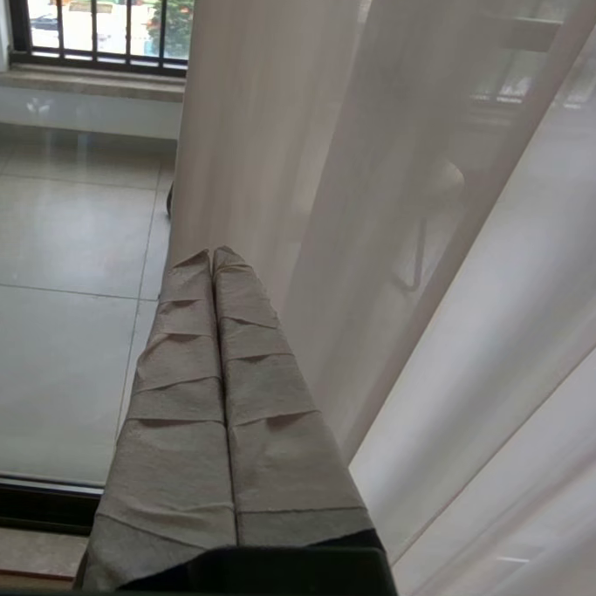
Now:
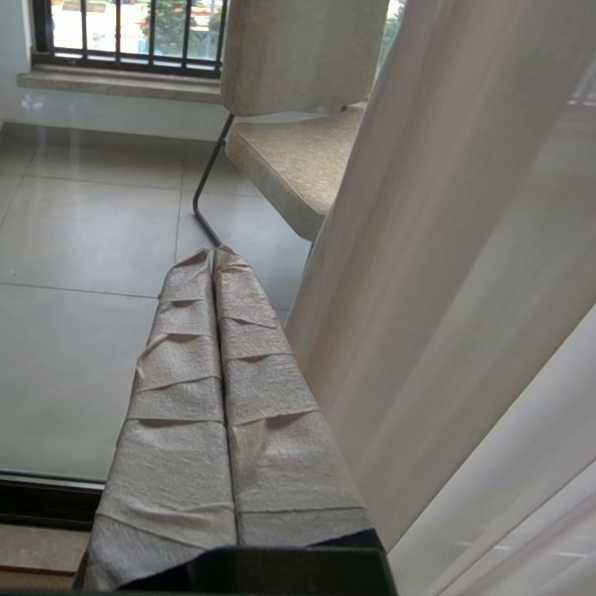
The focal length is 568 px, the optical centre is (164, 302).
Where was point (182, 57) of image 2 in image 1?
[159, 56]
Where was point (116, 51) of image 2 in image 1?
[93, 51]
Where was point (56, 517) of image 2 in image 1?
[3, 517]
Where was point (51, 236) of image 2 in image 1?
[23, 234]
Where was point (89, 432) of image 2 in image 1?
[45, 431]
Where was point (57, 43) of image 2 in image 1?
[35, 42]
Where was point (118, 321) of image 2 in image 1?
[83, 321]
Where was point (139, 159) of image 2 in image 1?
[116, 158]
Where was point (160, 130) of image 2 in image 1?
[138, 130]
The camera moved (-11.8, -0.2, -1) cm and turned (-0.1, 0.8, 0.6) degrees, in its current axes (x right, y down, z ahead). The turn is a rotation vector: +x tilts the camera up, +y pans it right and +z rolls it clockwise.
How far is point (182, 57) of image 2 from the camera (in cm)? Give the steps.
Match in image 1: (159, 56)
Lens distortion: small
Without the rotation = (159, 56) rotated by (0.1, -0.8, -0.6) degrees = (148, 55)
Parallax in x = 148 − 182 = -34 px
Pixels from centre = 148 − 164 = -16 px
Depth = (focal length × move right − pixels from centre × move ahead) ÷ parallax = (568 × (-11.8) − (-16) × (-1)) ÷ (-34) = (-6702.4 − 16) ÷ (-34) = -6718.4 ÷ (-34) = 197.6 cm
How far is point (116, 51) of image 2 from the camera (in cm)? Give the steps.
Match in image 1: (93, 51)
Lens distortion: small
Without the rotation = (93, 51) rotated by (0.1, -0.8, -0.6) degrees = (82, 50)
Parallax in x = 82 − 116 = -34 px
Pixels from centre = 82 − 164 = -82 px
Depth = (focal length × move right − pixels from centre × move ahead) ÷ parallax = (568 × (-11.8) − (-82) × (-1)) ÷ (-34) = (-6702.4 − 82) ÷ (-34) = -6784.4 ÷ (-34) = 199.5 cm
